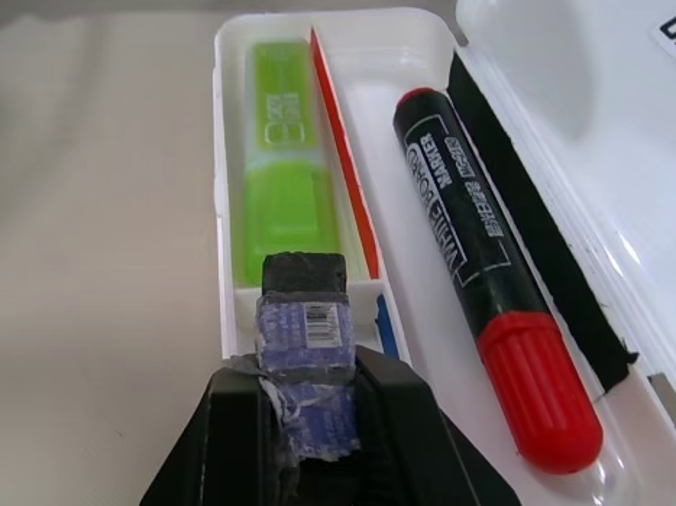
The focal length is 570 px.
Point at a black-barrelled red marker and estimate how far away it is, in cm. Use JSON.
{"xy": [494, 315], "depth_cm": 14.0}
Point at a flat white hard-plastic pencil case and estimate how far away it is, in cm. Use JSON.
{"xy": [613, 149], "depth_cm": 16.9}
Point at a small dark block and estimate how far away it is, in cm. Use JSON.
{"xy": [309, 337], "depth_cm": 8.7}
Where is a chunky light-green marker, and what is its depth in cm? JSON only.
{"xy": [284, 155], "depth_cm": 17.5}
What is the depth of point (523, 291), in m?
0.14
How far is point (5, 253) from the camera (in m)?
0.19
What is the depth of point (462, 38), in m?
0.24
